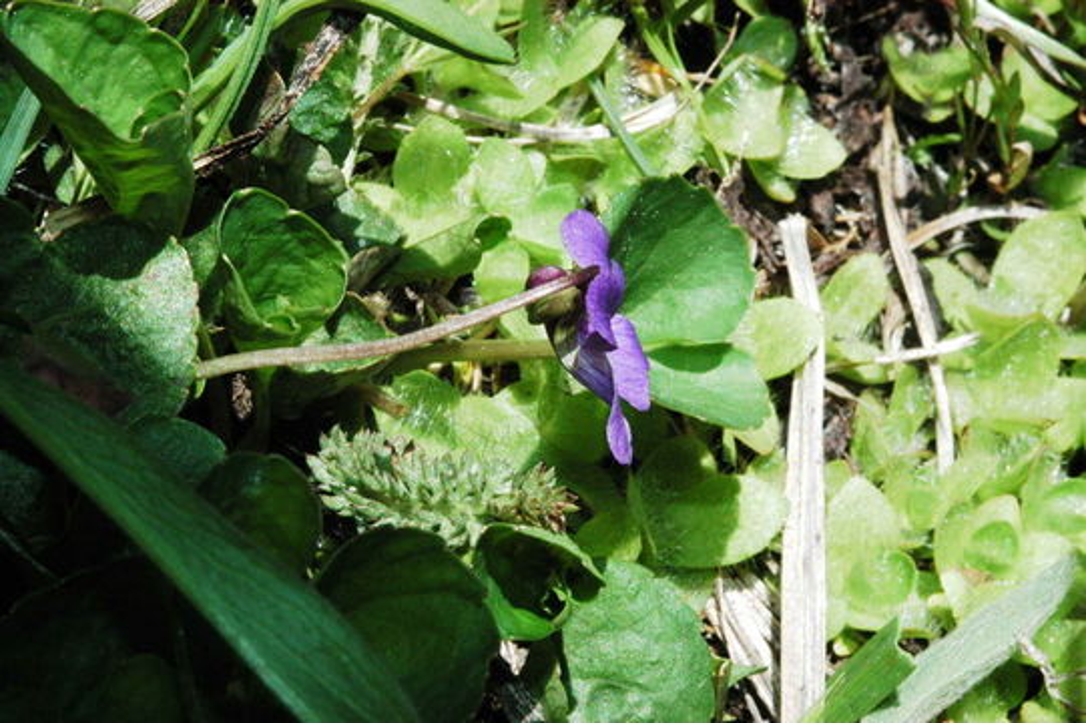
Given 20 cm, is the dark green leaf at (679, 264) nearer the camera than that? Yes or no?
Yes.
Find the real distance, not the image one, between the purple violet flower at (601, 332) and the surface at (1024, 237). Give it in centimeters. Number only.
6.3
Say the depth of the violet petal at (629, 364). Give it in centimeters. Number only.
13.6
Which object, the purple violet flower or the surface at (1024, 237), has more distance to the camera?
surface at (1024, 237)
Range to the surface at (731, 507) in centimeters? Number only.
15.4
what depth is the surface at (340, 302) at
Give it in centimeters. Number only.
13.9
